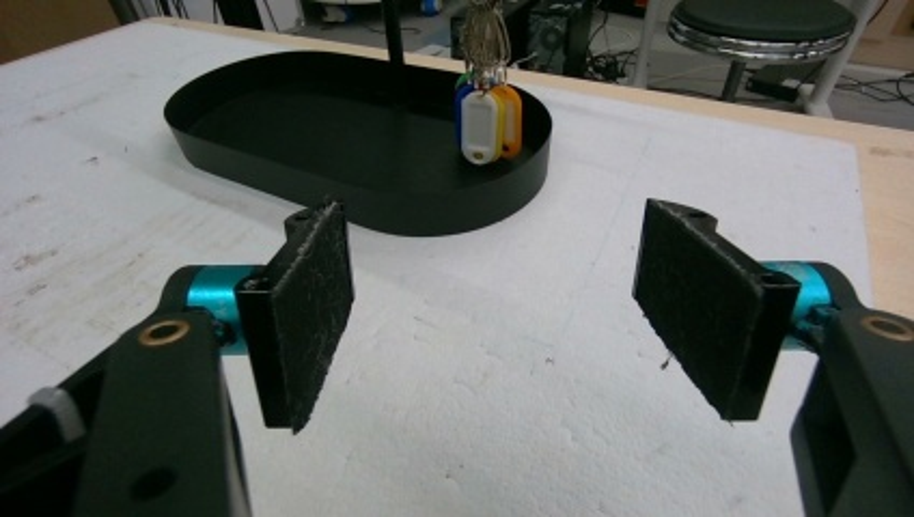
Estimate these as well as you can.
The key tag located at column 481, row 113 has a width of 1.0in.
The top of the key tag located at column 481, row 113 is 2.0in above the table.
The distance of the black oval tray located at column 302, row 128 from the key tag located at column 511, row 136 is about 6.9in.
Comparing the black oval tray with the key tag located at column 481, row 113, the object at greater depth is the black oval tray.
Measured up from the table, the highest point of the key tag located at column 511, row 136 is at 2.1in.
